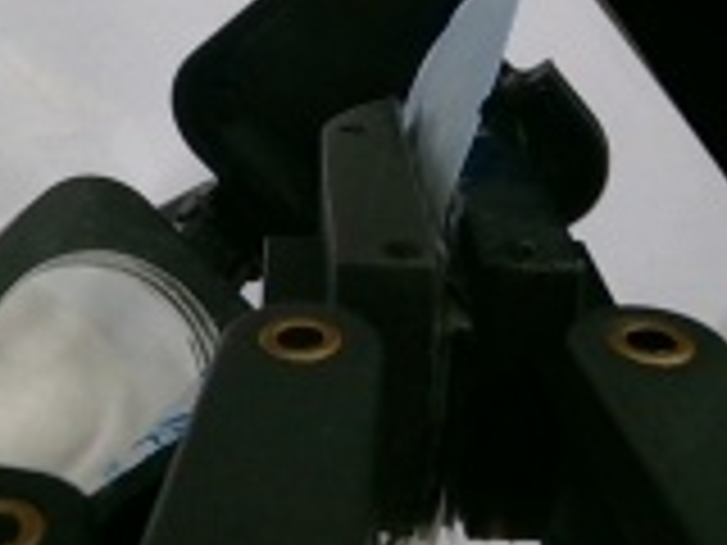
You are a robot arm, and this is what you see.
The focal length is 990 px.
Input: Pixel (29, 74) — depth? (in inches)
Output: 11.4 inches
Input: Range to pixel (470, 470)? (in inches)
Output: 3.5 inches
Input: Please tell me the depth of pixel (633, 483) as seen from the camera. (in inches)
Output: 2.6 inches
